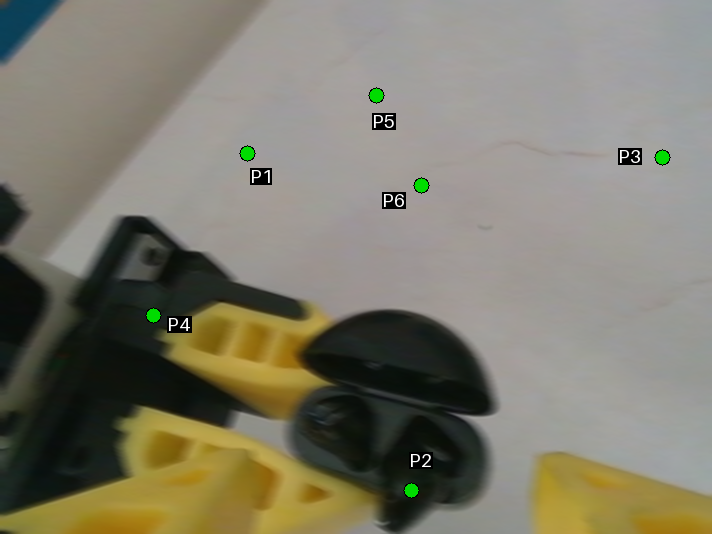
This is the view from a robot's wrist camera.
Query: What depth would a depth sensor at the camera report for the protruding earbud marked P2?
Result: About 11.2 centimeters.
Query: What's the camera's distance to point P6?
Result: It's roughly 39.6 centimeters from the lens.
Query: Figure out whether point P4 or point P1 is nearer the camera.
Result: Point P4 is closer.
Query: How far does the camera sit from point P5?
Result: 47.1 centimeters.
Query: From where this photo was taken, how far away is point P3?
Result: Depth: 31.5 centimeters.
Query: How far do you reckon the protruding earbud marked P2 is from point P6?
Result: Approximately 30.6 centimeters.
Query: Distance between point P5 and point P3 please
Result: I get 24.1 centimeters.
